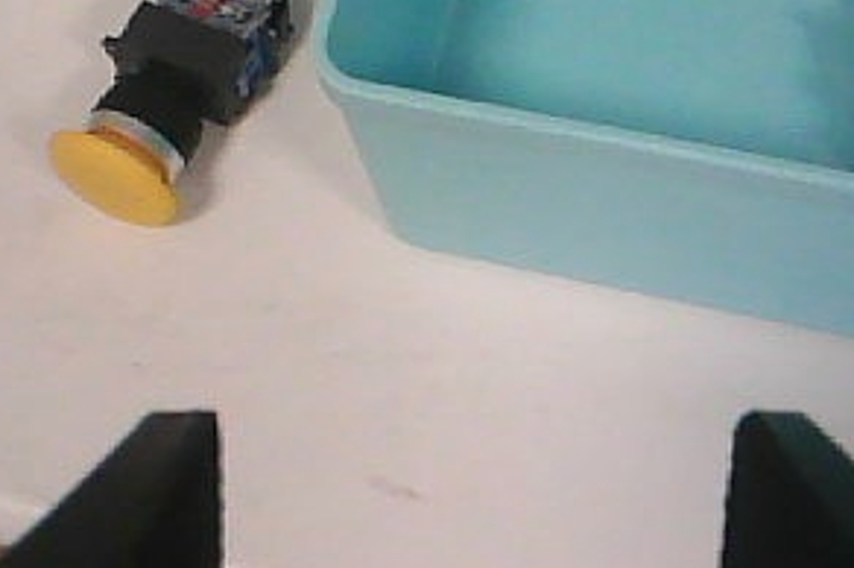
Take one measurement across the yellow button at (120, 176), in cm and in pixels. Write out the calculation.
True span: about 3.8 cm
Endpoints: (50, 141), (178, 205)
Apparent span = sqrt((178 - 50)^2 + (205 - 141)^2) = 143 px
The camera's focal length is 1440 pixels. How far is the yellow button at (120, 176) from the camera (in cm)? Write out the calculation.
Distance = focal length * true span / apparent span = 1440 * 3.8 / 143 = 38.3 cm
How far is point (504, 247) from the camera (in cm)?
39.0
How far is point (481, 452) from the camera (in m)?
0.384
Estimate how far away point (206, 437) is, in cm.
10.7
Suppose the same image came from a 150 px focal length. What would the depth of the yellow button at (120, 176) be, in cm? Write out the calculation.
Distance = focal length * true span / apparent span = 150 * 3.8 / 143 = 4.0 cm
